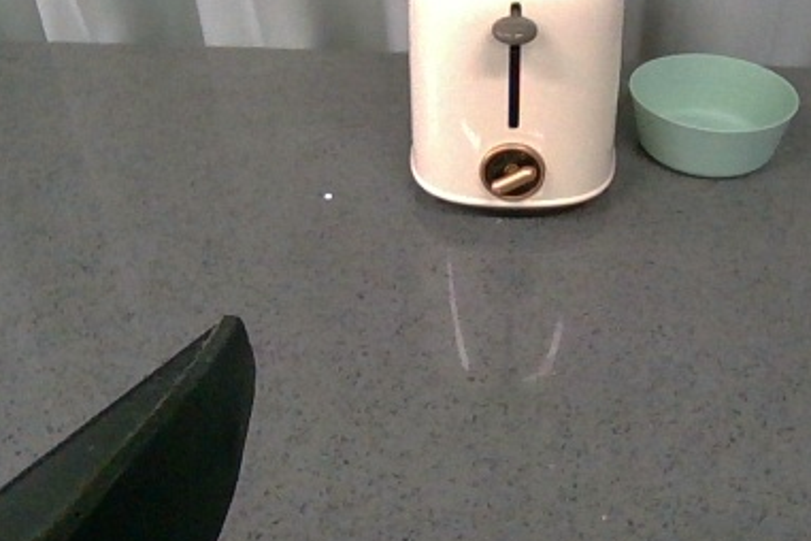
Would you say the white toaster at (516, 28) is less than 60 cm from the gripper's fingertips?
Yes

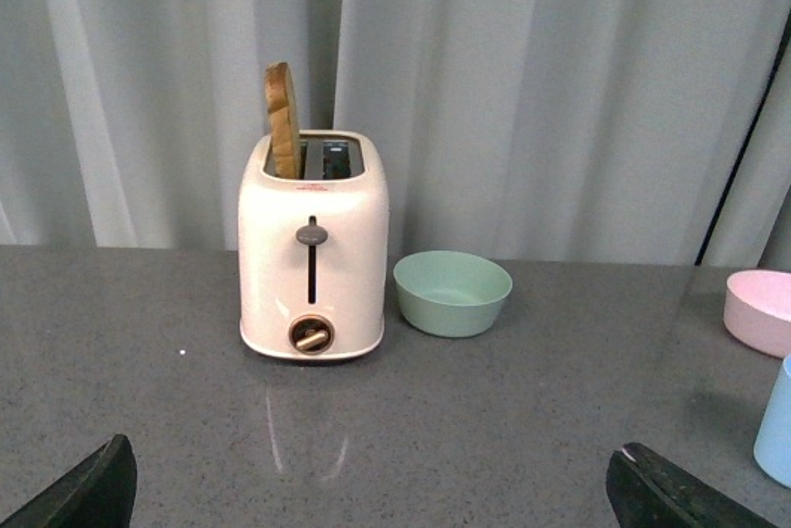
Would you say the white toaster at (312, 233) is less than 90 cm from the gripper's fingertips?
Yes

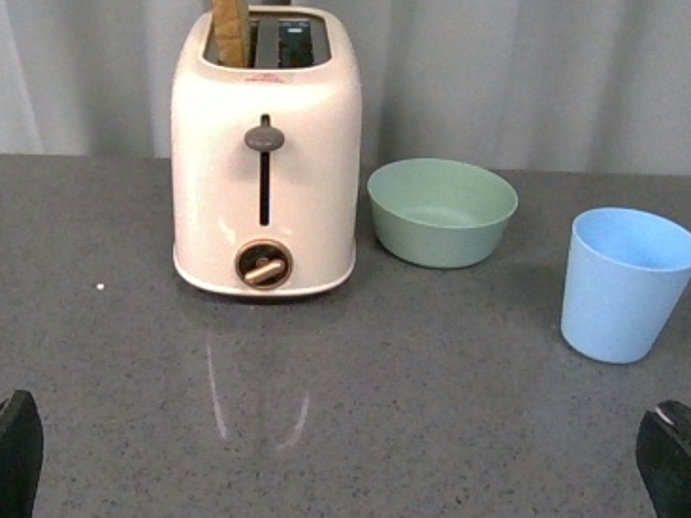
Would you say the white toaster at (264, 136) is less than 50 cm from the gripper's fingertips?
Yes

